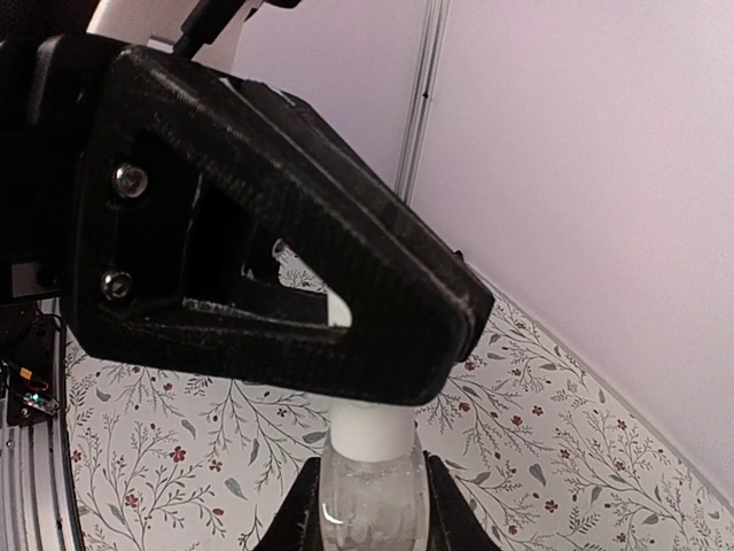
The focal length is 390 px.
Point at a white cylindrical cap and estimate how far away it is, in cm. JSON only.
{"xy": [371, 433], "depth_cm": 6.4}
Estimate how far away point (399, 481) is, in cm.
6.5
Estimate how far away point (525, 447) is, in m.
0.43
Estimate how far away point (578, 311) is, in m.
0.58
